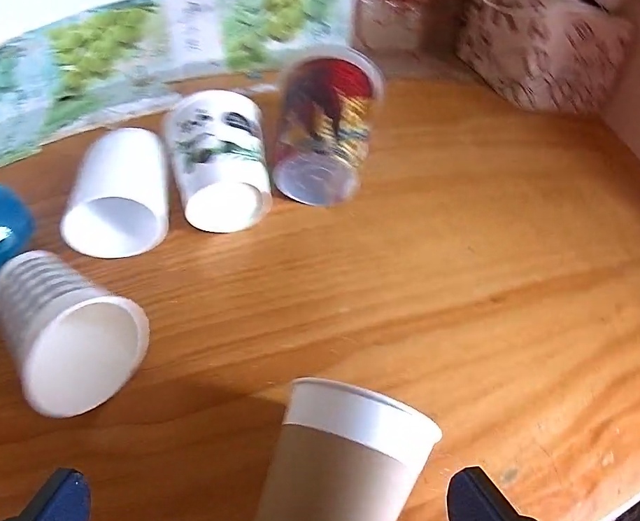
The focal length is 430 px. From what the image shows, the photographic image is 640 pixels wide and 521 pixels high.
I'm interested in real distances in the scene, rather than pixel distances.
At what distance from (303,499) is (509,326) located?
19.4 cm

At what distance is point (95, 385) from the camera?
7.94 inches

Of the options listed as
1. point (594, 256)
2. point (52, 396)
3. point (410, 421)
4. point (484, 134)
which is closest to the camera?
point (410, 421)

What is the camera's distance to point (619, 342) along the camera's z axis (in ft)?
0.907

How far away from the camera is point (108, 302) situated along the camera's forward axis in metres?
0.187

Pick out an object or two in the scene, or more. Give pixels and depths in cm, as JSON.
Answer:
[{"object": "grey ribbed cup", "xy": [68, 328], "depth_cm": 17.4}, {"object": "wooden desk", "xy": [509, 272], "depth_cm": 30.3}, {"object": "brown-sleeved paper cup", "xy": [338, 489], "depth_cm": 14.1}, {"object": "white cup", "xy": [119, 194], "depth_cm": 24.4}, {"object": "red printed cup", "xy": [323, 128], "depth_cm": 28.6}, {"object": "panda cup", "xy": [222, 159], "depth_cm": 26.6}]

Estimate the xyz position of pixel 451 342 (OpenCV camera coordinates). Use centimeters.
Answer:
(8.4, 4.9, 26.0)

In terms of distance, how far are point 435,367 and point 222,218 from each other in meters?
0.169

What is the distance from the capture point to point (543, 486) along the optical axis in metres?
0.205

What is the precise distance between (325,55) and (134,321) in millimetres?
248

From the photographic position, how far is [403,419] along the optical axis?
0.498ft

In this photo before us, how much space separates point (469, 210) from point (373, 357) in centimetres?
16.4

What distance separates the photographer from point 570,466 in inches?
8.40

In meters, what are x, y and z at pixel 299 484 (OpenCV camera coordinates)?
(-0.006, 0.083, 0.145)

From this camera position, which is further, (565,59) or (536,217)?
(565,59)

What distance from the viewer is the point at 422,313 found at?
10.71 inches

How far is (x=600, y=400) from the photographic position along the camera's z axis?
0.244 m

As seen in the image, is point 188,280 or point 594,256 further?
point 594,256
